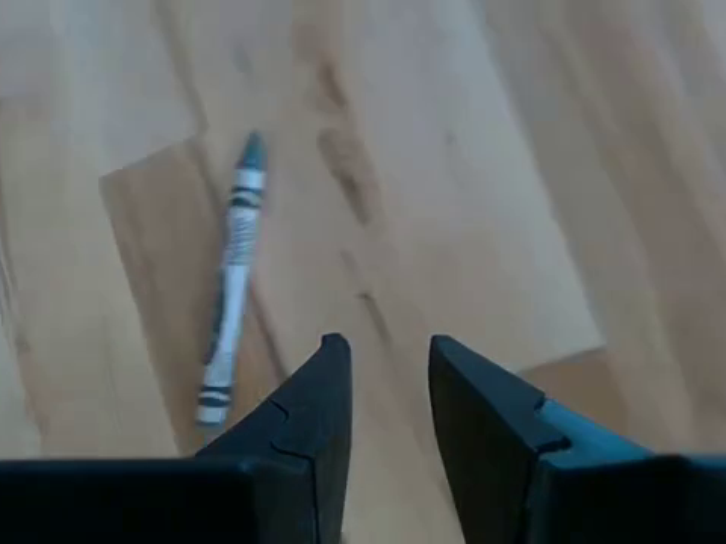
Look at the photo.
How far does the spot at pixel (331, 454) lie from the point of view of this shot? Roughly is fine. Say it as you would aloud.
seven centimetres
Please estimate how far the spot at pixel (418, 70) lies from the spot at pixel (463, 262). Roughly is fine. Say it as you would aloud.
six centimetres
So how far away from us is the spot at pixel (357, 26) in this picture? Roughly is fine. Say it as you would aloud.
fifteen centimetres
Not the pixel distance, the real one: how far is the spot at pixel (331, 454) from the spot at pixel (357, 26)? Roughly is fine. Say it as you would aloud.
thirteen centimetres
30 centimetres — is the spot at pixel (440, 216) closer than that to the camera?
yes
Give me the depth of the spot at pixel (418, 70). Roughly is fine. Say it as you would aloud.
fifteen centimetres
